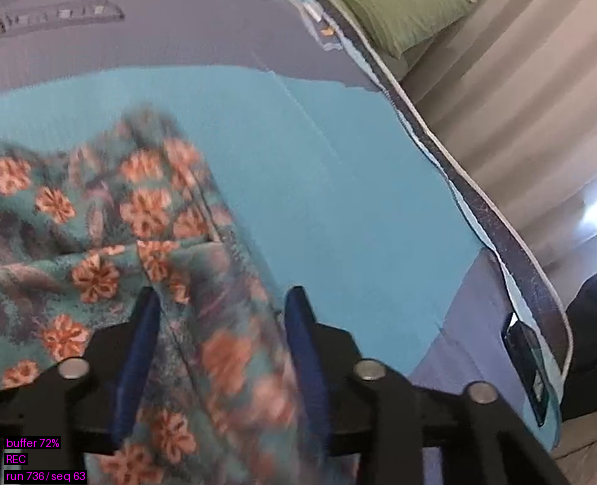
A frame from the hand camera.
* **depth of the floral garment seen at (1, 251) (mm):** 120
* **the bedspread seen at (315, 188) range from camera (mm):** 260
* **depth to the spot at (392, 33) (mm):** 733
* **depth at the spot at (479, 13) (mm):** 843
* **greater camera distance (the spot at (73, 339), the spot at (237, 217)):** spot at (237, 217)
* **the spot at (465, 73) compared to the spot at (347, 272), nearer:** spot at (347, 272)
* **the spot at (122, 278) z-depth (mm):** 142
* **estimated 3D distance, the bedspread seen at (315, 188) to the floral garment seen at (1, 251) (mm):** 195
